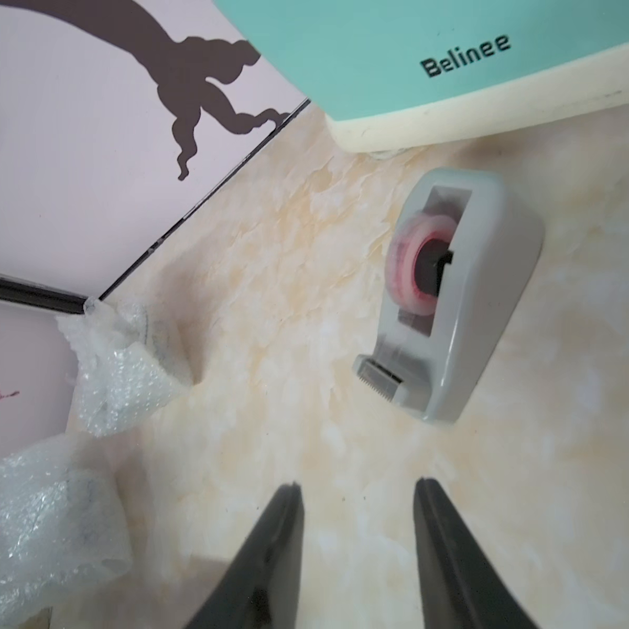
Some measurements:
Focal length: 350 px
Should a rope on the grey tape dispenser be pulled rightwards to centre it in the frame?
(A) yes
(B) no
B
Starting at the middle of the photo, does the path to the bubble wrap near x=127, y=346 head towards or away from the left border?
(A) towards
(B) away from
A
